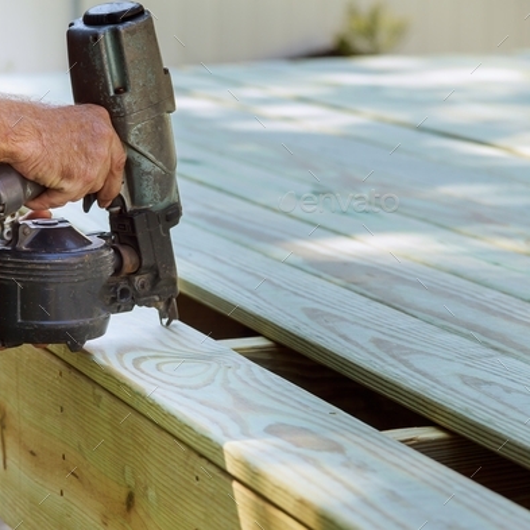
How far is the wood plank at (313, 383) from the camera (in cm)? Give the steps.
Edges: (235, 338), (411, 427)
Physical span ≈ 17.6 cm
Span in pixels = √((411 - 235)² + (427 - 338)²) = 197 px
Focal length ≈ 2300 px
Depth = focal length · physical span / span in pixels = 2300 · 17.6 / 197 = 205.5 cm
